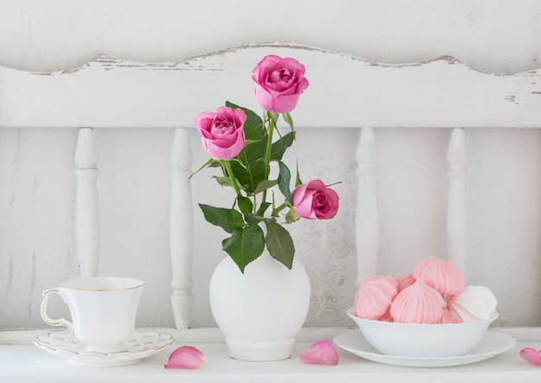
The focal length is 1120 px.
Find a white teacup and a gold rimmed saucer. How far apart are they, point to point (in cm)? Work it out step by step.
White teacup: at (98, 310), depth ≈ 112.6 cm
Gold rimmed saucer: at (105, 359), depth ≈ 112.7 cm
Difference across the image ≈ 4.9 cm
Depth difference = 112.7 − 112.6 = 0.1 cm
Distance = √(difference across the image² + depth difference²) = √(4.9² + 0.1²) = 4.9 cm
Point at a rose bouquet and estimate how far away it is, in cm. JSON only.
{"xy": [255, 162], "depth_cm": 115.8}
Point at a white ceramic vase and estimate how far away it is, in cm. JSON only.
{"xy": [259, 307], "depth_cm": 113.7}
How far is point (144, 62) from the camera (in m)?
1.286
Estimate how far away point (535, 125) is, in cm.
129.0
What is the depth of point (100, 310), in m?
1.126
